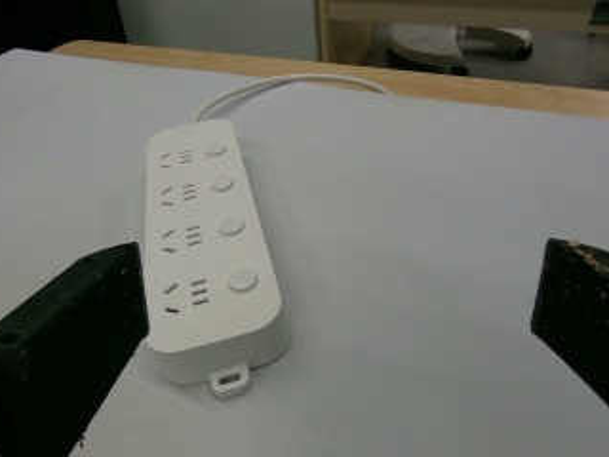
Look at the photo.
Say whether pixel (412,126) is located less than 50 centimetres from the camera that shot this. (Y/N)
Y.

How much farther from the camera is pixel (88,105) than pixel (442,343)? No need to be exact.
About 24 centimetres.

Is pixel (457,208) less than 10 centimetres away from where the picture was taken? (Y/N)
N.

